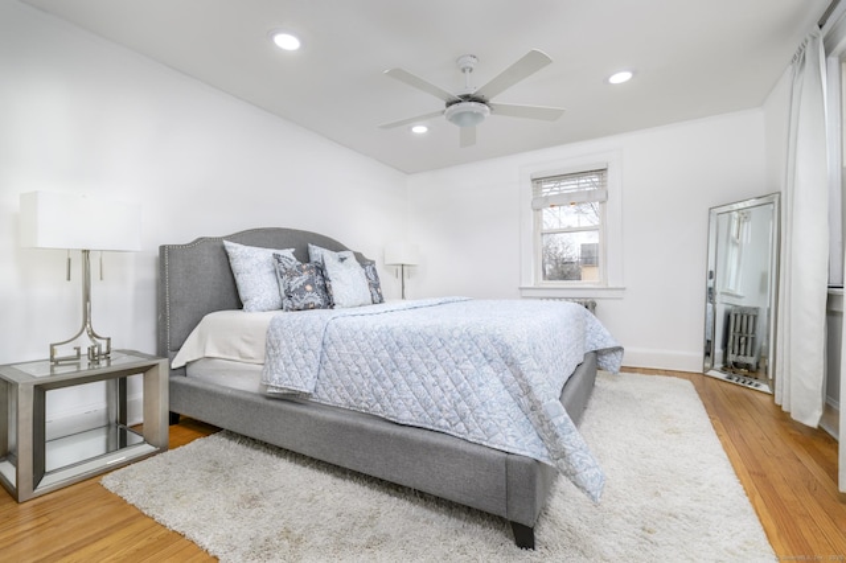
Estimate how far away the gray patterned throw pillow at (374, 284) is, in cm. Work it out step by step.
Edge pixels: (367, 260), (379, 303)
Real span ≈ 41.2 cm
Apparent span = √((379 − 367)² + (303 − 260)²) = 45 px
Focal length ≈ 390 px
Depth = focal length × real span / apparent span = 390 × 41.2 / 45 = 357.1 cm
